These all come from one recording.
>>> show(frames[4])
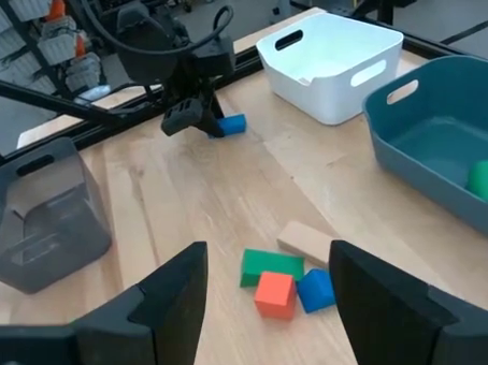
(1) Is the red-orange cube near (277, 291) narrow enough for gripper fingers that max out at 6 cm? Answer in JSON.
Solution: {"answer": true}
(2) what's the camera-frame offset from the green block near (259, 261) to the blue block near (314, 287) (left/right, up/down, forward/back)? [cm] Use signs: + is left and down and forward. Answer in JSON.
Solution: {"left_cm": -4.6, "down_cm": 1.8, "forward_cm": -3.4}
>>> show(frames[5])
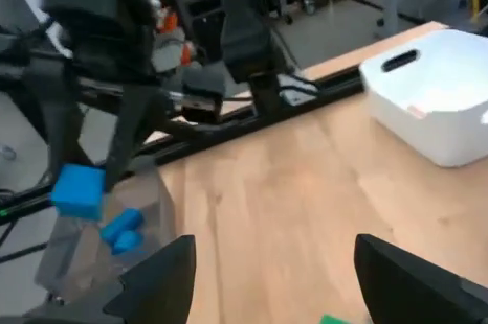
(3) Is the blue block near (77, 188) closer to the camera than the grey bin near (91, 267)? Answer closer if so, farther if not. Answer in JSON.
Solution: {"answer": "closer"}
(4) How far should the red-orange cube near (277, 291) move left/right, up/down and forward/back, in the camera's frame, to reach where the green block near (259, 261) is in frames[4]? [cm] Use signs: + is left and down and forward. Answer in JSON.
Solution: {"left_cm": 1.2, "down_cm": -1.9, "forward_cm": 3.9}
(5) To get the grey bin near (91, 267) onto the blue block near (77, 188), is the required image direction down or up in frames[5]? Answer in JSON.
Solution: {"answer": "up"}
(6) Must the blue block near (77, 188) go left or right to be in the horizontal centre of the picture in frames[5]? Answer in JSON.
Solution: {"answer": "right"}
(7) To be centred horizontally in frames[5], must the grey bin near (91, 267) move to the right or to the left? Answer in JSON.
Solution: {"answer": "right"}
